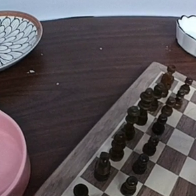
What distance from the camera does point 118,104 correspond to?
0.295 metres

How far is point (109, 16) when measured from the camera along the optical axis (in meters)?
0.524

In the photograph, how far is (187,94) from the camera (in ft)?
1.046

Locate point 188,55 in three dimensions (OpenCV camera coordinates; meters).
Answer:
(0.191, -0.093, 0.442)

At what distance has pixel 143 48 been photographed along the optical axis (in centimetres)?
43.7

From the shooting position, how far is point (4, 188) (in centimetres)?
21.8

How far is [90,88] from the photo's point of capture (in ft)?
1.134

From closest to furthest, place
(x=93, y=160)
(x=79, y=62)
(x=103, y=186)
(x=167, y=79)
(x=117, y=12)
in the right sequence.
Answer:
(x=103, y=186) < (x=93, y=160) < (x=167, y=79) < (x=79, y=62) < (x=117, y=12)

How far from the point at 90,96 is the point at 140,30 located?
24.0 cm

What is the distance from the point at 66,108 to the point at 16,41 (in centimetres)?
19.1

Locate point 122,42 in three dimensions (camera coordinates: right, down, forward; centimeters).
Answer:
(4.8, -11.4, 44.6)

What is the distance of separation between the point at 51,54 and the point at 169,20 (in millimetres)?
333

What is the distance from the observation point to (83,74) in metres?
0.368

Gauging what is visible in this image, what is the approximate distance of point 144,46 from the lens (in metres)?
0.442

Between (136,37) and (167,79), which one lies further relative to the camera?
(136,37)

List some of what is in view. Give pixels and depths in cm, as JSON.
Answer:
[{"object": "patterned plate", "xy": [12, 46], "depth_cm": 39.7}]

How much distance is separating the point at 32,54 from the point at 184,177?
0.323 metres

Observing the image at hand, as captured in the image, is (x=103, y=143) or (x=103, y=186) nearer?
(x=103, y=186)
